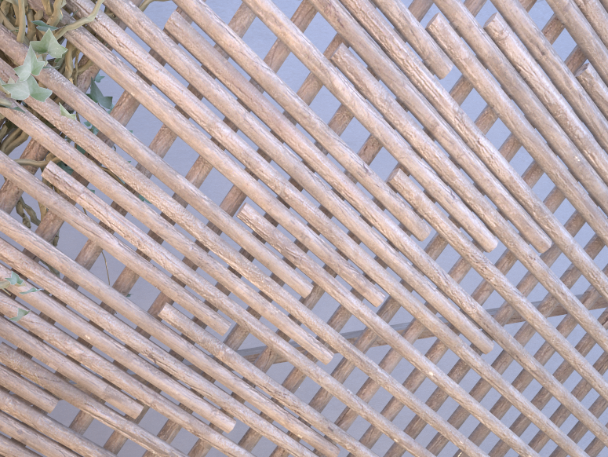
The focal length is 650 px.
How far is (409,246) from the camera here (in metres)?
1.38

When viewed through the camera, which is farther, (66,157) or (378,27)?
(378,27)

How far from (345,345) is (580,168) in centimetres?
61

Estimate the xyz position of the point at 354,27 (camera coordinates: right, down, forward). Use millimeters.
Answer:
(90, -324, 1333)

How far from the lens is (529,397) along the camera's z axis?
285 cm

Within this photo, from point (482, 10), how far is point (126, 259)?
1932 millimetres

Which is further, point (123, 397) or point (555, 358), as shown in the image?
point (555, 358)

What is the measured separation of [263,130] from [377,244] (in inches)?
11.6

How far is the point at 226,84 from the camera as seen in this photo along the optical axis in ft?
4.23

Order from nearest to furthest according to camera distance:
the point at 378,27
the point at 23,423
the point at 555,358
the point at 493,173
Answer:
the point at 23,423 < the point at 378,27 < the point at 493,173 < the point at 555,358

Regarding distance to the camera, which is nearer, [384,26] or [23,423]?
[23,423]

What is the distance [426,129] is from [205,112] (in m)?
0.42

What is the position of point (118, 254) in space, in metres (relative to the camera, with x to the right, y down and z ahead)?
(-0.34, 0.05, 1.24)

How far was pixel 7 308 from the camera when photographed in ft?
3.92

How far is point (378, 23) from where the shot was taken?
1.34 meters

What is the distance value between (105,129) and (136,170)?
76 mm

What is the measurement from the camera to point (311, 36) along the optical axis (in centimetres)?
265

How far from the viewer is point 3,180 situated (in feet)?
8.30

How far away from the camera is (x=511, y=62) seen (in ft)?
4.69

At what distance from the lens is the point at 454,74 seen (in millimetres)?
2727

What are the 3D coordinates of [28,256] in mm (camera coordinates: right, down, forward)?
(-489, 52, 1227)

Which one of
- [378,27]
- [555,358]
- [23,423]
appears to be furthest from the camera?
[555,358]

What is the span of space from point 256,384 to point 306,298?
0.69 feet
